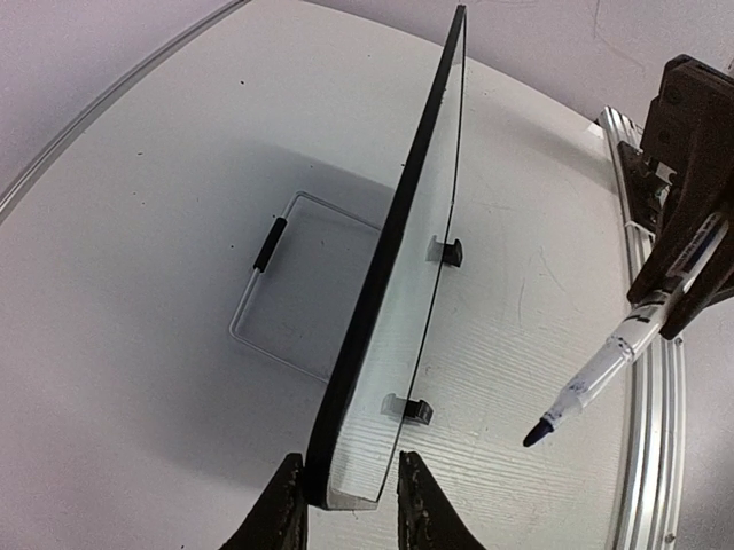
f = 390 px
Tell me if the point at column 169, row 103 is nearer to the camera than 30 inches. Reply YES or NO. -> YES
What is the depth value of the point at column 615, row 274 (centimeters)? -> roughly 42.6 centimeters
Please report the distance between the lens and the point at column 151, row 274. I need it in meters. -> roughly 0.311 meters
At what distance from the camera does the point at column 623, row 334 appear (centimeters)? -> roughly 8.3 centimeters
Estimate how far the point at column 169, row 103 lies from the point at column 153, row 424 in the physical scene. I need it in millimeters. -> roughly 371 millimeters
